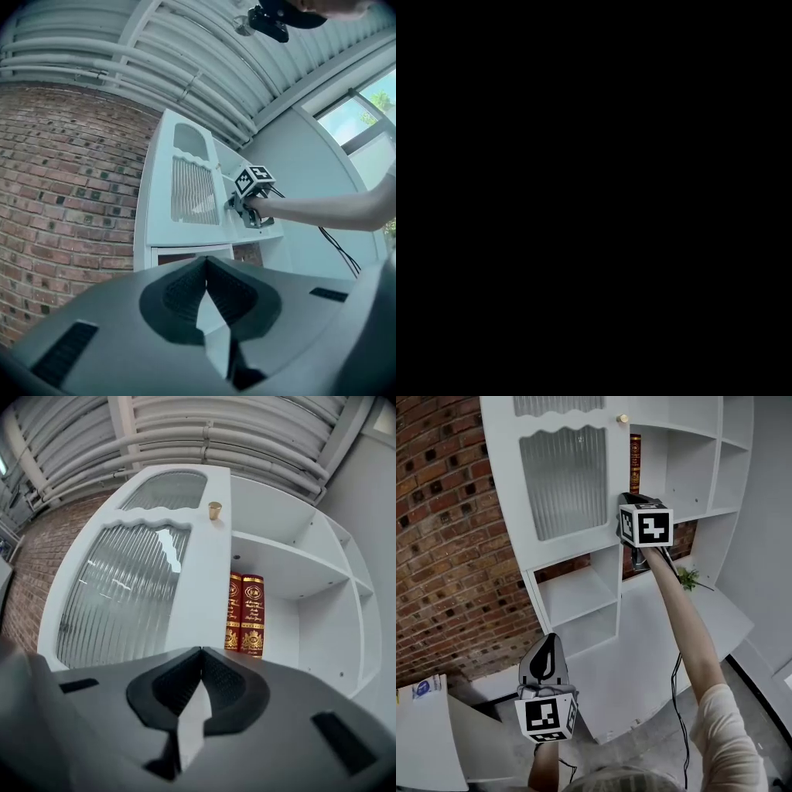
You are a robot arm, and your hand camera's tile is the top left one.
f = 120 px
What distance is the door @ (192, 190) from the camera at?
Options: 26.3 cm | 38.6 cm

38.6 cm

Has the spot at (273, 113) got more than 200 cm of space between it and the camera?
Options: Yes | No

No

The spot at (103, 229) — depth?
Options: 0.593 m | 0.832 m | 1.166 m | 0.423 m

0.423 m

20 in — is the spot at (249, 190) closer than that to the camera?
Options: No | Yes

Yes

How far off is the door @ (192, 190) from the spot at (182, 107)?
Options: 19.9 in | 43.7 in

43.7 in

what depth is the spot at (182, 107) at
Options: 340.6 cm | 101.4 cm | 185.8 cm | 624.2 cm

101.4 cm

